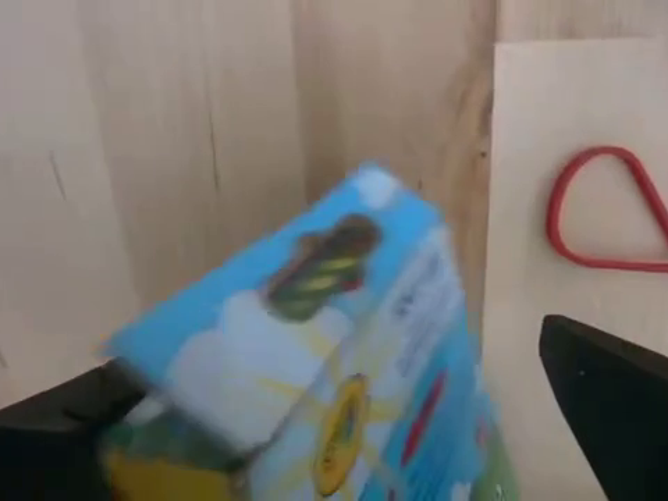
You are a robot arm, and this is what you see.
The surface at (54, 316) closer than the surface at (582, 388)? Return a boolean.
False
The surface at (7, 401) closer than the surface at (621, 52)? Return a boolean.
False
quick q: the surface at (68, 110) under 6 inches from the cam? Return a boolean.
True
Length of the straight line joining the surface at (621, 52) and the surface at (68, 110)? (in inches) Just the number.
5.0
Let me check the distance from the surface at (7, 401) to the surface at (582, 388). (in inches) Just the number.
5.8
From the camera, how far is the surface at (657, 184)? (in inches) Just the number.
4.3
